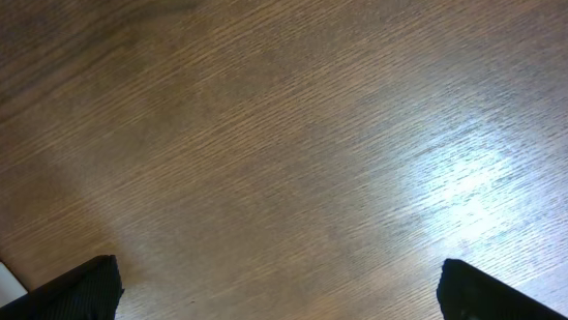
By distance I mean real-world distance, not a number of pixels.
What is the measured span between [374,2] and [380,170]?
0.353 feet

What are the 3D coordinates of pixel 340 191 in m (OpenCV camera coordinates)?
(0.040, 0.021, 0.236)

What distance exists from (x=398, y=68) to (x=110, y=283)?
0.640 ft

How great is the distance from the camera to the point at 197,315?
0.855ft

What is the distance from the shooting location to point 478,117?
0.736 feet

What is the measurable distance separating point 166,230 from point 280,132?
109mm

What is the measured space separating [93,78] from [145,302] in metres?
0.17

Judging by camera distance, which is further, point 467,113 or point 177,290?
point 177,290

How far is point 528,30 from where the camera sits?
210 millimetres

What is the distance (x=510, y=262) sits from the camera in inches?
10.09

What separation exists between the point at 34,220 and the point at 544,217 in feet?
1.20

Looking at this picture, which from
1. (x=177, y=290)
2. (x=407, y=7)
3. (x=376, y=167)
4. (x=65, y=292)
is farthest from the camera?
(x=177, y=290)

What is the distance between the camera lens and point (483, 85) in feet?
0.72

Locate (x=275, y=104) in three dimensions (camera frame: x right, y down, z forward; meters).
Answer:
(-0.005, -0.036, 0.217)

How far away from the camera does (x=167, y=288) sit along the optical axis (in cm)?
25.3

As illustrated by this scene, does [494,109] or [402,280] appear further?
[402,280]

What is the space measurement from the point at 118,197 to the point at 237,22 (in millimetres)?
143

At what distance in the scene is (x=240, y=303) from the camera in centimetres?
25.9

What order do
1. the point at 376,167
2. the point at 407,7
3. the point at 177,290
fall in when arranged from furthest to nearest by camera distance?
the point at 177,290
the point at 376,167
the point at 407,7

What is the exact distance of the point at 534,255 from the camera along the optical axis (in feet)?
0.84

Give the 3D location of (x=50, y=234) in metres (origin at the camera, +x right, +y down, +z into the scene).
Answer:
(-0.169, 0.054, 0.238)

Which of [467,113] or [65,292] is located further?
[467,113]

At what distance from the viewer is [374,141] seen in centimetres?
22.7
